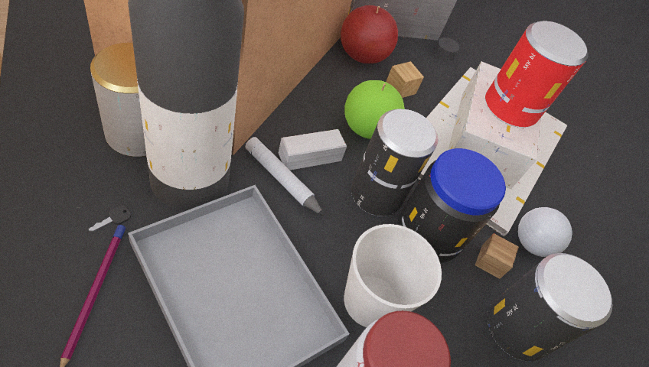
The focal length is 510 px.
farther from camera: the block seen at (311, 149) or the jar seen at (454, 201)? -> Seen from the camera, of the block seen at (311, 149) and the jar seen at (454, 201) the further one is the block.
How far is the ball seen at (544, 232) from me, looking through this camera? -> Seen from the camera, the ball seen at (544, 232) lies at a depth of 57.7 cm.
What is the direct line distance between the ball seen at (544, 232) and the cube seen at (497, 256)? -> Taking depth into account, the ball seen at (544, 232) and the cube seen at (497, 256) are 6.4 cm apart.
which is nearer, the point at (543, 3) or the point at (84, 82) -> Of the point at (84, 82) and the point at (543, 3), the one nearer the lens is the point at (84, 82).
